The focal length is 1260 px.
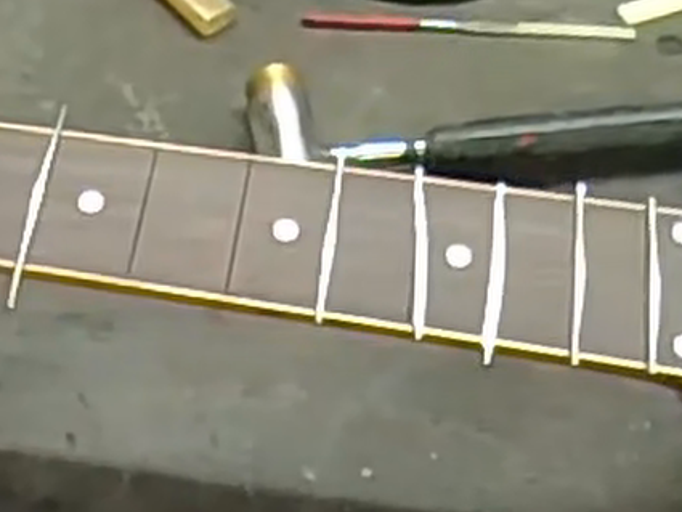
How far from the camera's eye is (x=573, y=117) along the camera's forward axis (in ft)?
1.640

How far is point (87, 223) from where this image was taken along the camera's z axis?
1.140 feet

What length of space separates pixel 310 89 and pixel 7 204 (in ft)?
0.651

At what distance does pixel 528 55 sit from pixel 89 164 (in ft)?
0.802

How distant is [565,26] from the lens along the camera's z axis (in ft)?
1.828

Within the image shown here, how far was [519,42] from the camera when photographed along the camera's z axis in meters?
0.546

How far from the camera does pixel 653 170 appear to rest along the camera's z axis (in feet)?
1.676

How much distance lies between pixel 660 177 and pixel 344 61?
0.136 meters

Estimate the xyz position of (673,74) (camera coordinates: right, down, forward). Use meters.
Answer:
(0.138, -0.075, 0.544)

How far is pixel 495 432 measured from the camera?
443mm

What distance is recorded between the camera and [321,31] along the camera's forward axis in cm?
54.0

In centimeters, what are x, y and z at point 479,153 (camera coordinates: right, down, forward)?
(5.2, -3.9, 49.2)

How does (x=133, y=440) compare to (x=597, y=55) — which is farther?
(x=597, y=55)

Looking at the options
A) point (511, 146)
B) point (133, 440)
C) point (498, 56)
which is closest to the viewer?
point (133, 440)

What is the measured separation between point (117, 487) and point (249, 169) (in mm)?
125

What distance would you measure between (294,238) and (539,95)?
8.55 inches

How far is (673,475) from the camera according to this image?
0.438 metres

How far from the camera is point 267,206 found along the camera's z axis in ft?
1.165

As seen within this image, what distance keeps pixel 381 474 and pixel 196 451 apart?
6.4cm

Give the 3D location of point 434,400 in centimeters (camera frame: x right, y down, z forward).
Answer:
(3.3, 5.1, 44.8)

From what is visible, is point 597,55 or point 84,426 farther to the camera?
point 597,55

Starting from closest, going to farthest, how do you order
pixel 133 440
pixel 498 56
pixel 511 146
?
pixel 133 440 < pixel 511 146 < pixel 498 56

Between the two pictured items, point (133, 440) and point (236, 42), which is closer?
point (133, 440)
